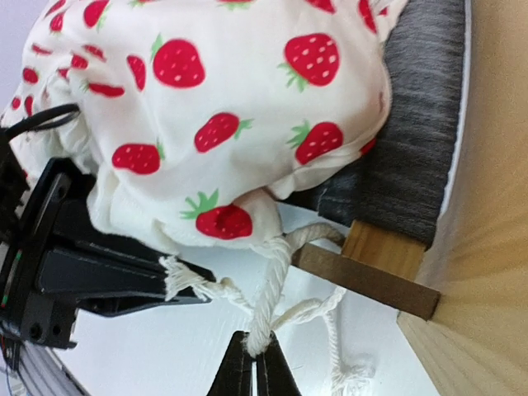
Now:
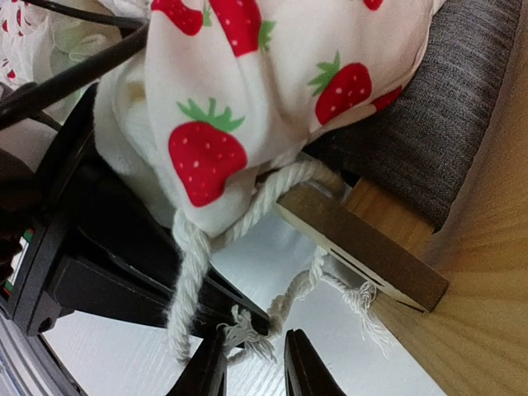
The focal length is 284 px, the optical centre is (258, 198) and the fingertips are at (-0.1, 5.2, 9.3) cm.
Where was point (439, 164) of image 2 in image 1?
[417, 190]
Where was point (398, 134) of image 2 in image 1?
[378, 173]
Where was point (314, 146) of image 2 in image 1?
[309, 198]
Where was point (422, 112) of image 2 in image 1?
[394, 147]
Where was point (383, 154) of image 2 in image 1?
[368, 196]
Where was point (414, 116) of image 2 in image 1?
[387, 153]
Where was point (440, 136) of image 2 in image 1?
[414, 164]
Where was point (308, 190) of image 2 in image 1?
[309, 246]
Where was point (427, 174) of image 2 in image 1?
[409, 201]
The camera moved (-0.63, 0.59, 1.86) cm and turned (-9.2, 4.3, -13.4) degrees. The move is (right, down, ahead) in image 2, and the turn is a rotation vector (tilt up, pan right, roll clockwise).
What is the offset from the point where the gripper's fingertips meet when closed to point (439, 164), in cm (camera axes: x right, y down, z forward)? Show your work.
Match in image 1: (417, 190)
Lens distortion: too large to triangulate
Depth ≈ 8.1 cm
Right of the camera ≈ 6.0 cm
Down from the camera ≈ -1.1 cm
From the fingertips = (right, down, depth) - fingertips = (6.0, -1.1, 8.1) - (-0.1, 5.2, 9.3) = (6.1, -6.3, -1.2) cm
Would the fingertips close on that exact spot? no
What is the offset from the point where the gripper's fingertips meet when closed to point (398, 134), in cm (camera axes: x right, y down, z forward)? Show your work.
Match in image 1: (378, 173)
Lens distortion: too large to triangulate
Depth ≈ 8.9 cm
Right of the camera ≈ 4.9 cm
Down from the camera ≈ -2.2 cm
From the fingertips = (right, down, depth) - fingertips = (4.9, -2.2, 8.9) - (-0.1, 5.2, 9.3) = (5.0, -7.4, -0.4) cm
Would the fingertips close on that exact spot? no
